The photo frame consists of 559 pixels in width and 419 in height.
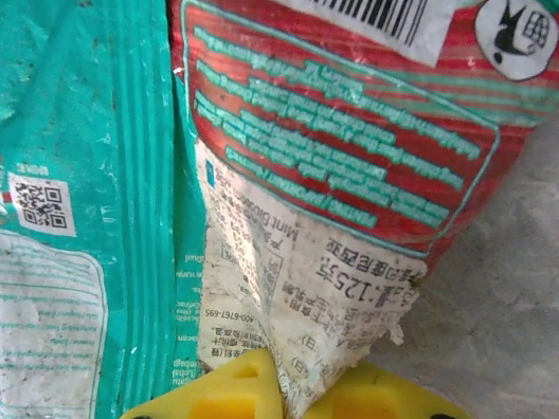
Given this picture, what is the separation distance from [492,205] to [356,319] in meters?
0.040

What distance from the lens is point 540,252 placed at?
0.265ft

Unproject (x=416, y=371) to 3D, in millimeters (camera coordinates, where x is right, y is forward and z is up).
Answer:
(33, 97, -39)

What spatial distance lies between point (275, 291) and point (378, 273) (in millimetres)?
17

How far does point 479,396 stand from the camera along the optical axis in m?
0.093

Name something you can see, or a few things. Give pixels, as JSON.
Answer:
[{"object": "teal packet", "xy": [318, 150]}]

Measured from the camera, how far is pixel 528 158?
7.8 centimetres

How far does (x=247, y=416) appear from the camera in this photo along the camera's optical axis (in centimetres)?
7.1

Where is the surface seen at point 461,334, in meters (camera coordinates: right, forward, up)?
(0.041, 0.091, -0.028)

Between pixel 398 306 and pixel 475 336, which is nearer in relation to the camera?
pixel 398 306

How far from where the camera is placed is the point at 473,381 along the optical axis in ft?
0.303

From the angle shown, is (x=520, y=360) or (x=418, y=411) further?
(x=520, y=360)

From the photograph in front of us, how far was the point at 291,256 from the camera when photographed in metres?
0.065

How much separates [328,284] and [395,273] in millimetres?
10

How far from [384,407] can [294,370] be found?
0.65 inches

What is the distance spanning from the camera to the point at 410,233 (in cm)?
6.0

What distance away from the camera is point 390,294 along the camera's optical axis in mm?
63

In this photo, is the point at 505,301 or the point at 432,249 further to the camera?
the point at 505,301
